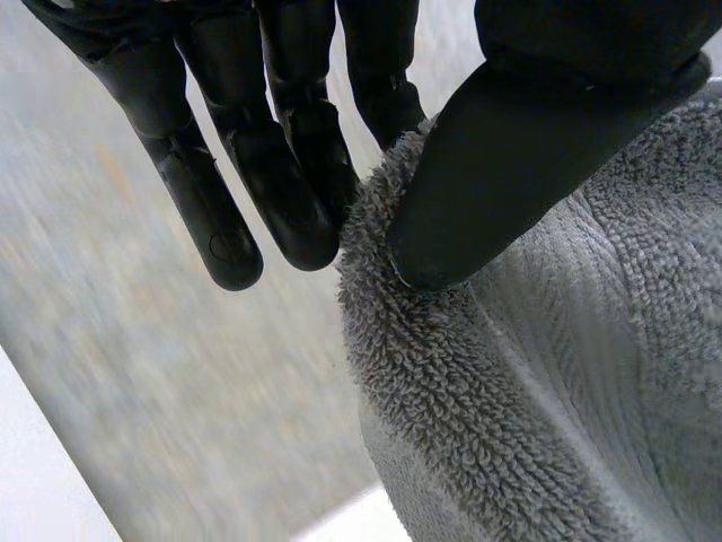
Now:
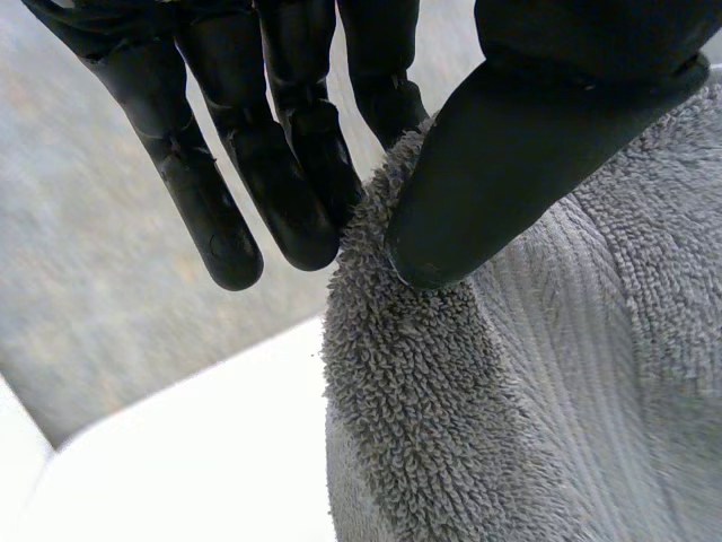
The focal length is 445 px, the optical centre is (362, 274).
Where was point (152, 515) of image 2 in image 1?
out of view
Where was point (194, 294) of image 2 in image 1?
[297, 453]
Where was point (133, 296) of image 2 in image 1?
[243, 463]
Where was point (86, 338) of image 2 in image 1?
[203, 508]
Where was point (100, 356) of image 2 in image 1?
[216, 524]
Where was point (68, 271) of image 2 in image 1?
[187, 447]
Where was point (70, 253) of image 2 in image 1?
[188, 430]
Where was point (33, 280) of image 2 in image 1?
[158, 459]
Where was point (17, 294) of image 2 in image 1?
[145, 473]
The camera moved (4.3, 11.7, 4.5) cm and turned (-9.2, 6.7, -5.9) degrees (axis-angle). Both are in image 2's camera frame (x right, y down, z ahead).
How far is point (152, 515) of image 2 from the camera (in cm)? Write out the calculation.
In image 1: out of view, so can't triangulate
Depth by eye ~ 39.4 cm
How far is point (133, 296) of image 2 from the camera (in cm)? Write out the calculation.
In image 1: (243, 463)
Lens distortion: small
Corrected for the turn = (243, 463) rotated by (9.2, -6.7, 5.9) degrees = (178, 374)
Disparity in y = 374 - 296 = 78 px
Pixels from centre = 374 - 274 = 100 px
Depth = (focal length * move down - pixels from centre * move ahead) / disparity = (445 * 11.7 - 100 * 4.5) / 78 = (5206.5 - 450) / 78 = 4756.5 / 78 = 61.0 cm
